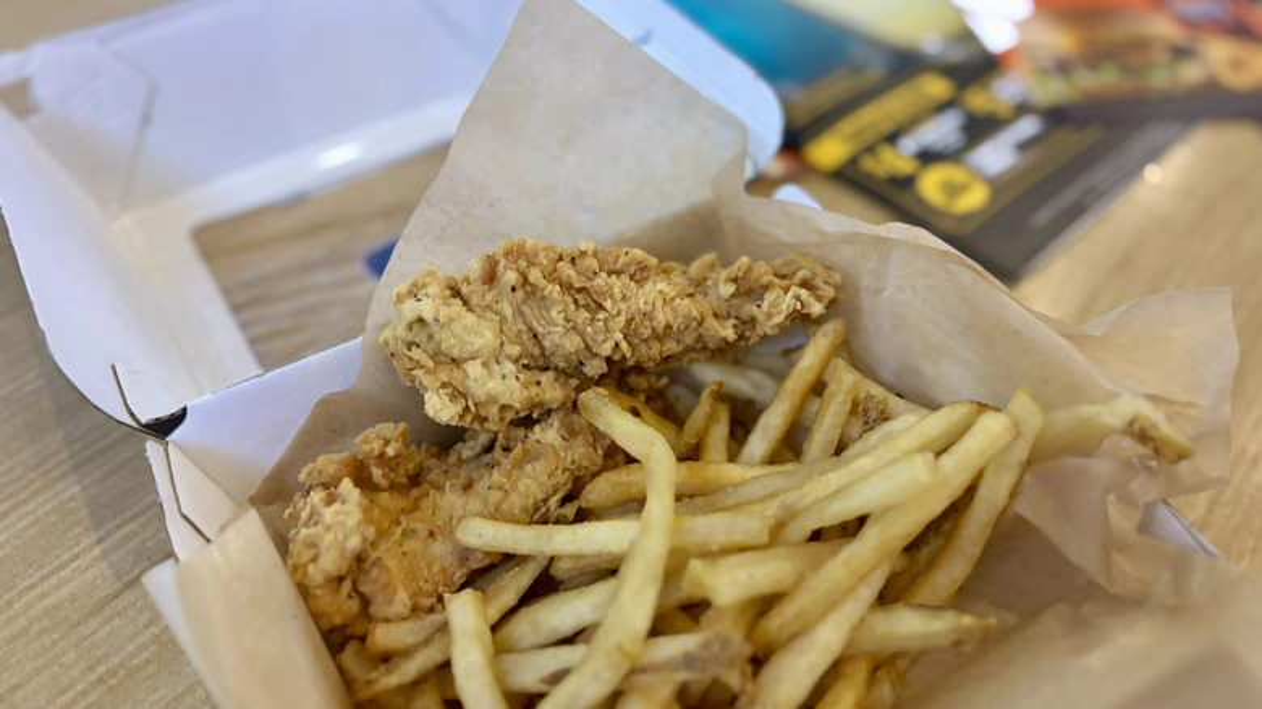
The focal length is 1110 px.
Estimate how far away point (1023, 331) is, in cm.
29.7
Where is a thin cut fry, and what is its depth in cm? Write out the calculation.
Location: (612, 536)
Edge pixels: (457, 539), (767, 530)
Size in pixels = √((767 - 457)² + (539 - 530)²) = 310 px
Physical size ≈ 7.4 cm
Depth = focal length × physical size / size in pixels = 1110 × 7.4 / 310 = 26.5 cm
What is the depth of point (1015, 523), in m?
0.297
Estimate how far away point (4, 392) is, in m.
0.380
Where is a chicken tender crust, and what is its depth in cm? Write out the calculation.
Location: (578, 322)
Edge pixels: (387, 352), (837, 280)
Size in pixels = √((837 - 387)² + (352 - 280)²) = 456 px
Physical size ≈ 12.4 cm
Depth = focal length × physical size / size in pixels = 1110 × 12.4 / 456 = 30.2 cm
